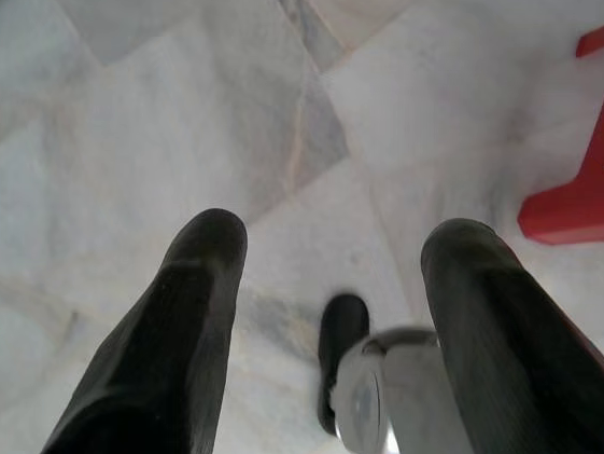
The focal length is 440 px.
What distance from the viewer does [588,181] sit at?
538mm

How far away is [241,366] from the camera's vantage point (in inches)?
25.44

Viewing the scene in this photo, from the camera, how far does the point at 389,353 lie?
0.25 meters

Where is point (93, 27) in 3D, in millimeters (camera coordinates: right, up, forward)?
(-331, 316, 688)

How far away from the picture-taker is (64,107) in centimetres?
68.0

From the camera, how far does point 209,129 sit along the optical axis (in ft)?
2.21

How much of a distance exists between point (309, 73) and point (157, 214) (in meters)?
0.32

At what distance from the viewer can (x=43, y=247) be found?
66.5 centimetres

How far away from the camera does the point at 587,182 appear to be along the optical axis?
539 mm

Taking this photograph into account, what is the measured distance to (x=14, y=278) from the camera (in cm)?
66.2

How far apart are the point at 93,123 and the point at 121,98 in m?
0.06

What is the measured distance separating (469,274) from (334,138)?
60.7cm

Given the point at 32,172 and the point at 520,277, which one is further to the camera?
the point at 32,172

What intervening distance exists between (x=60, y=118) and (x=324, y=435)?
2.062 ft

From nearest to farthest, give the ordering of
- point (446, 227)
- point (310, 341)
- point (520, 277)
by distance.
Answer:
point (520, 277) < point (446, 227) < point (310, 341)

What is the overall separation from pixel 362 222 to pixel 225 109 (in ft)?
0.90

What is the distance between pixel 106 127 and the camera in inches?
26.64

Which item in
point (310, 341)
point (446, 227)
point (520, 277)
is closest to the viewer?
point (520, 277)

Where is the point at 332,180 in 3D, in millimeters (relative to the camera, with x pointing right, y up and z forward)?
(46, 70, 665)

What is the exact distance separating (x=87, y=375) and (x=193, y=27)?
722mm

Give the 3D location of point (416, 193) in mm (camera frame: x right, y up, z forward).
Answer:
(173, 51, 663)

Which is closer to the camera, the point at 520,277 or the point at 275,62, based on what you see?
the point at 520,277

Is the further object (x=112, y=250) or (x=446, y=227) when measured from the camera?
(x=112, y=250)
